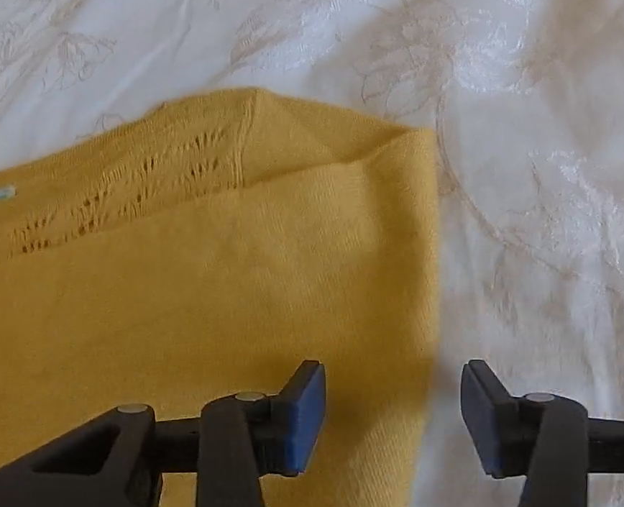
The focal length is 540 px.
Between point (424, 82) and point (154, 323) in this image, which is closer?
point (154, 323)

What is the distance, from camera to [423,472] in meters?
0.148

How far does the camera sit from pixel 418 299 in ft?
0.539

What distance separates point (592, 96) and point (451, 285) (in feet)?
0.331

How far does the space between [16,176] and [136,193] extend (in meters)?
0.085

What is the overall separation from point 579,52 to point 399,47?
79mm

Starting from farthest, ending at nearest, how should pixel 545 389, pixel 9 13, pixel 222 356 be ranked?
pixel 9 13, pixel 222 356, pixel 545 389

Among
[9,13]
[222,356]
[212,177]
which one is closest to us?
[222,356]

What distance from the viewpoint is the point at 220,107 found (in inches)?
8.42

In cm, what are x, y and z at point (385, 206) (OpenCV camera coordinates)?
(2.5, -1.6, 17.9)

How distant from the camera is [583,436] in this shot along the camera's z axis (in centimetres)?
7.6

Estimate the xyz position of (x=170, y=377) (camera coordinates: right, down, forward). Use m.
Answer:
(-0.049, 0.041, 0.174)

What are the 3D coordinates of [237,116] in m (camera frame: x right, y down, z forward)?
(-0.031, -0.054, 0.208)

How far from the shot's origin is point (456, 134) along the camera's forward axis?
0.626 feet

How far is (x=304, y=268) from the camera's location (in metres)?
0.179

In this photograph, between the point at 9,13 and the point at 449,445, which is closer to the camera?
the point at 449,445

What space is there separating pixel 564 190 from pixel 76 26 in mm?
281

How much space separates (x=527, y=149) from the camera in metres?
0.183

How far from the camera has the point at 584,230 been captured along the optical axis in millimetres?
165

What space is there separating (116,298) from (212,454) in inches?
5.02

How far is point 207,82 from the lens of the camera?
23.1 cm

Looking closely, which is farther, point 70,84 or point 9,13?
point 9,13

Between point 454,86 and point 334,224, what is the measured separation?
77 mm
